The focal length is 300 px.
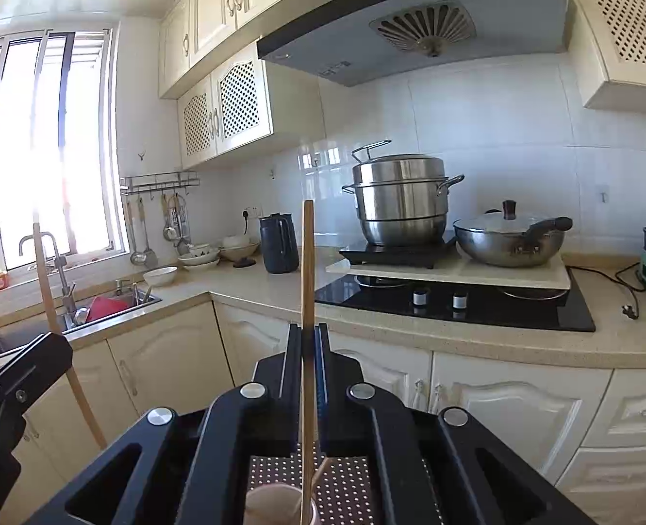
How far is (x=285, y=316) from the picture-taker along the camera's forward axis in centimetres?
81.5

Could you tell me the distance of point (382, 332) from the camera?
2.072ft

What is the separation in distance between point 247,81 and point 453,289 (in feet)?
3.51

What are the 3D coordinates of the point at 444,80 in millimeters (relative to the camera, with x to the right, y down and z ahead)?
(453, -660, 885)

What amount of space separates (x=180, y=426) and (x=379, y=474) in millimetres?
53

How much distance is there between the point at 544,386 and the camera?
427 mm

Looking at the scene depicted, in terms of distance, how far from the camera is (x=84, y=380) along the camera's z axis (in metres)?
0.66

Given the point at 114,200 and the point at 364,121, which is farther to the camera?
the point at 114,200

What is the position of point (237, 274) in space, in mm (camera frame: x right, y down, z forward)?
(-367, 53, 1258)

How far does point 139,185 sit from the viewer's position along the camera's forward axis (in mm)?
1291

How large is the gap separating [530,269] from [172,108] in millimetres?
1792

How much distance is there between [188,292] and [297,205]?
2.290ft

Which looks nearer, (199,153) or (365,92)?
(365,92)

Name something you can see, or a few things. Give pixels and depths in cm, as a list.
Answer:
- kitchen counter (452, 337): 53.7 cm
- pan (507, 243): 56.3 cm
- steel pot (403, 199): 74.7 cm

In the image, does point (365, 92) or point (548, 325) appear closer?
point (548, 325)

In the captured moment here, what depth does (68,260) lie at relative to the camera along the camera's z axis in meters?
1.06

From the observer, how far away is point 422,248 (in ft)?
2.52

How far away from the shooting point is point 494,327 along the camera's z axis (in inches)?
21.03
